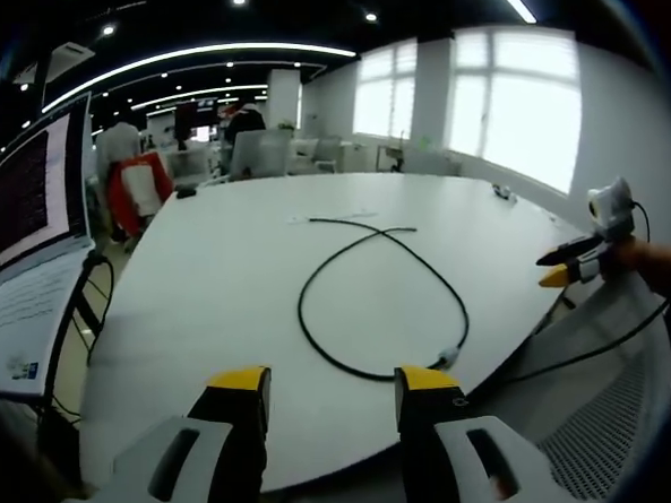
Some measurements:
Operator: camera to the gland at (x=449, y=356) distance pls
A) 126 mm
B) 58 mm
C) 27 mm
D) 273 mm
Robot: D) 273 mm
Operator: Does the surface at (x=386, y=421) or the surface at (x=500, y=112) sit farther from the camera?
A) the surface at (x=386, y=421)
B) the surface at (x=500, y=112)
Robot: B) the surface at (x=500, y=112)
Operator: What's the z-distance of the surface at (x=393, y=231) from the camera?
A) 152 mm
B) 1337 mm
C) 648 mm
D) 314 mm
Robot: C) 648 mm
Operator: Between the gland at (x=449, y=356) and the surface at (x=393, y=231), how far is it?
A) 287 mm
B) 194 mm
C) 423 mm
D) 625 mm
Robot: C) 423 mm
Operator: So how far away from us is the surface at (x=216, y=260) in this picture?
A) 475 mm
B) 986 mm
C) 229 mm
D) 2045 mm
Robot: A) 475 mm
